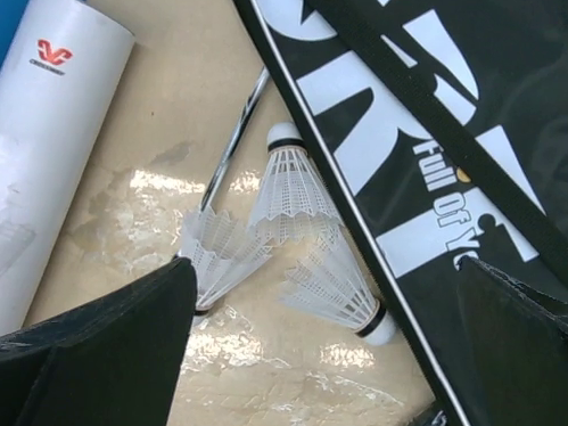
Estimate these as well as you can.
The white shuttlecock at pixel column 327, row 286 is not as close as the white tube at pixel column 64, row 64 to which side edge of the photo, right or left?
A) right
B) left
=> B) left
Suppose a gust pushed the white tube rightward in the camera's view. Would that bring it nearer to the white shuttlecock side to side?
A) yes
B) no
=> A) yes
